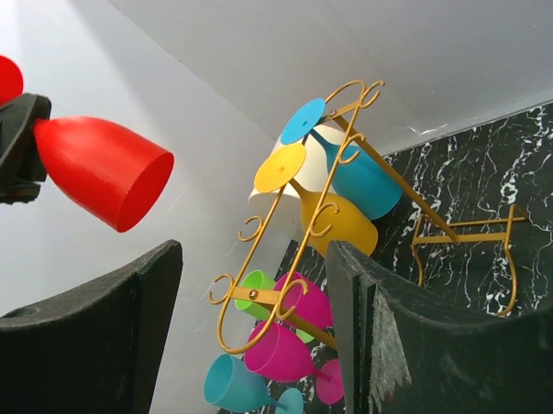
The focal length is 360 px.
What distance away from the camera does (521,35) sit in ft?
1.877

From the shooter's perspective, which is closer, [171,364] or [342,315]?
[342,315]

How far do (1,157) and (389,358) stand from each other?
330 millimetres

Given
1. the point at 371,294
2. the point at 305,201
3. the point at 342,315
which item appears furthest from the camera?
the point at 305,201

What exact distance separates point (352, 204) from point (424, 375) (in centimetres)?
41.5

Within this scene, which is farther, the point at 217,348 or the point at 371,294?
the point at 217,348

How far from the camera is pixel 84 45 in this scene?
809mm

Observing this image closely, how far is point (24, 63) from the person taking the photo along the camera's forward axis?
2.424 ft

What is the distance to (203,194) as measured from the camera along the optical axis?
0.918 metres

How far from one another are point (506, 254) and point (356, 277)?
0.492 metres

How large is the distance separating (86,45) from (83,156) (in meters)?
0.699

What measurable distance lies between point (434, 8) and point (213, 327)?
0.806m

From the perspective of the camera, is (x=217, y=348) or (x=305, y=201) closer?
(x=305, y=201)

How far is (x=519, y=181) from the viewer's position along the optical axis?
0.566 m

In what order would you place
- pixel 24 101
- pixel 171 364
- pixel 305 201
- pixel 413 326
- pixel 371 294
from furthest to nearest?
pixel 171 364 > pixel 305 201 > pixel 24 101 > pixel 371 294 > pixel 413 326

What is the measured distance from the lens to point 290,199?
0.657 m

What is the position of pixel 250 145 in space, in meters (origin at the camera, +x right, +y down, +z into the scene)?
(-0.072, -0.175, 1.020)

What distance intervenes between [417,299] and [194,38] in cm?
91.8

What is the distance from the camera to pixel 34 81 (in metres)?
0.745

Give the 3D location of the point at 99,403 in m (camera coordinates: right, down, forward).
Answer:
(-0.037, 0.041, 0.075)

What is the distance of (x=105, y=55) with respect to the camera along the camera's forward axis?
83.3 centimetres

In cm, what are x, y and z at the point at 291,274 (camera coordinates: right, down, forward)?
(1.2, 5.6, 30.3)

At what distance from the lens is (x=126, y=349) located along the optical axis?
88 mm
